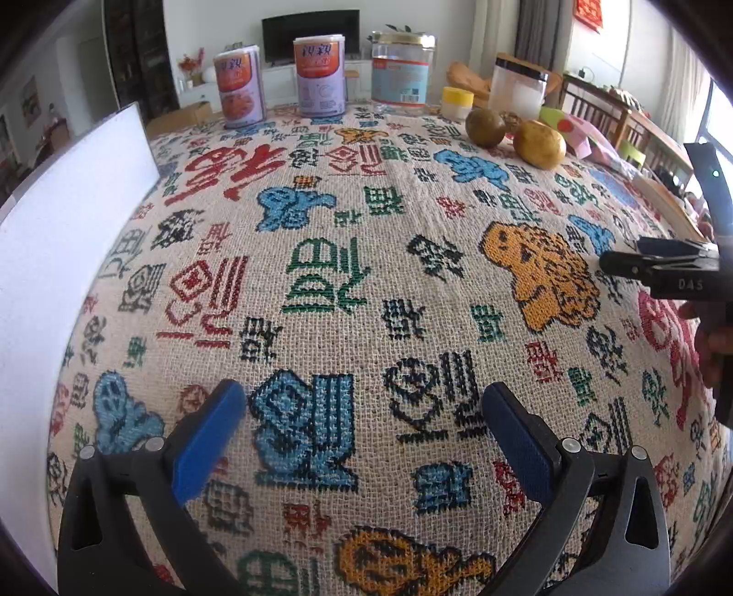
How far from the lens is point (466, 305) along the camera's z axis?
0.138 m

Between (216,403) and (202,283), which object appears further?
(202,283)

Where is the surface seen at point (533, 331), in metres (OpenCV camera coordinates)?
(0.090, 0.015, 0.129)

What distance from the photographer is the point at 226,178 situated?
0.715ft

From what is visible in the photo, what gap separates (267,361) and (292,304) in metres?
0.033

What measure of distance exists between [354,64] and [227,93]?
2.444 m

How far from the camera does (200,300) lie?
0.139 m

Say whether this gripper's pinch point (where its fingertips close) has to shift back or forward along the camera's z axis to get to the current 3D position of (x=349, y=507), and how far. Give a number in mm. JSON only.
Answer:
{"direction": "back", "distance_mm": 46}

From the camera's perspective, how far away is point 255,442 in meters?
0.098

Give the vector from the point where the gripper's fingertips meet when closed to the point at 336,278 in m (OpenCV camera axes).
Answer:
(-0.014, -0.048, 0.018)

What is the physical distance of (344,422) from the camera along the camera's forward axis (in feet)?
0.344

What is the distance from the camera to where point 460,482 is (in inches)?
3.50

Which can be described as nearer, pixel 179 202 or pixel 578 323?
pixel 578 323

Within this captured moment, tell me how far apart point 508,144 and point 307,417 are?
37.9 centimetres

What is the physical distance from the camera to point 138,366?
11.3cm

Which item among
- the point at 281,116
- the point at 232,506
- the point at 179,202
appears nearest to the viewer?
the point at 232,506

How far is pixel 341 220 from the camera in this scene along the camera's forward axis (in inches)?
7.01

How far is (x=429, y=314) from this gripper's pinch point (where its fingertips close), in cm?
4.4

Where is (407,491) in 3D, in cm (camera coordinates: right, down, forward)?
(1.7, 7.0, 8.8)

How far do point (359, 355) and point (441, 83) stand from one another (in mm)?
2955

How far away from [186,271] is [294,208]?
8.5cm

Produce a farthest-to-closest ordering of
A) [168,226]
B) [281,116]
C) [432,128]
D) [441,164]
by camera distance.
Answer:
[281,116] → [432,128] → [441,164] → [168,226]

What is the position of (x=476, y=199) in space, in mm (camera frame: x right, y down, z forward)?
(89, -81, 198)

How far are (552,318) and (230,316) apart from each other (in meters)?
0.175

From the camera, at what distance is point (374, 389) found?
11.3 cm

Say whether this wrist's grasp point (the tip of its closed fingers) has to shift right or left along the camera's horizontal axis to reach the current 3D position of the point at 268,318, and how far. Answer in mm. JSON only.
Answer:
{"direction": "left", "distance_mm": 46}
